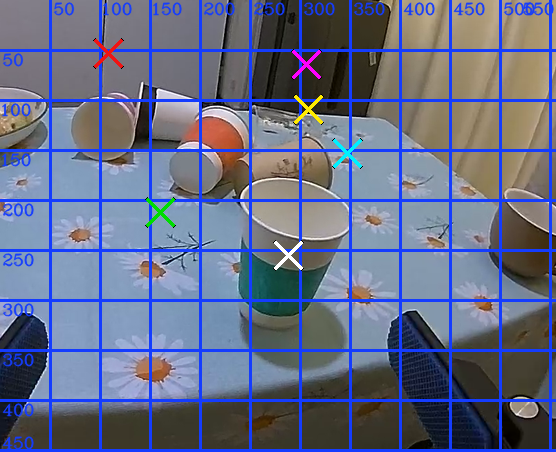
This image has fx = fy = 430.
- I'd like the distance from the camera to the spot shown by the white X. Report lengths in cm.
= 26.3
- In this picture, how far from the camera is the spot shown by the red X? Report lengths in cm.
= 151.3
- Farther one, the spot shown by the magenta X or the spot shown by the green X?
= spot shown by the magenta X
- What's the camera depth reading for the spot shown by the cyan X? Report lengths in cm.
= 62.6
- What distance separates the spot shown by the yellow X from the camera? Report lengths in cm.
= 142.9
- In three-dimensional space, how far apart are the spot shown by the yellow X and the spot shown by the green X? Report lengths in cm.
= 111.9
